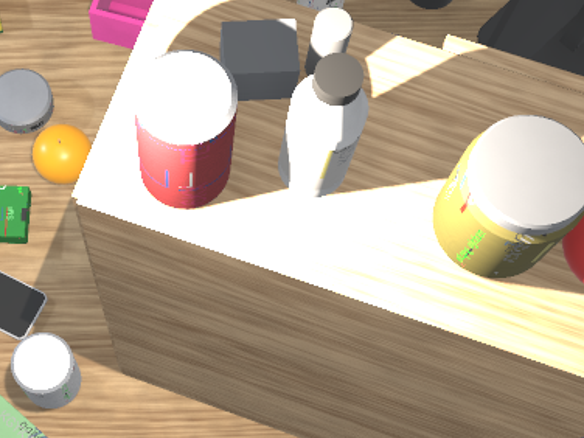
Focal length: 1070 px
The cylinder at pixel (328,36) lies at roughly 75.2 centimetres from the camera.
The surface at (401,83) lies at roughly 82.0 centimetres from the camera.
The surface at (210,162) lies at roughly 69.7 centimetres from the camera.
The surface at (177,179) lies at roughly 71.2 centimetres from the camera.
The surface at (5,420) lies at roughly 123.6 centimetres from the camera.
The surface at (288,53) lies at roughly 77.1 centimetres from the camera.
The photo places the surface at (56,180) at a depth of 137.4 centimetres.
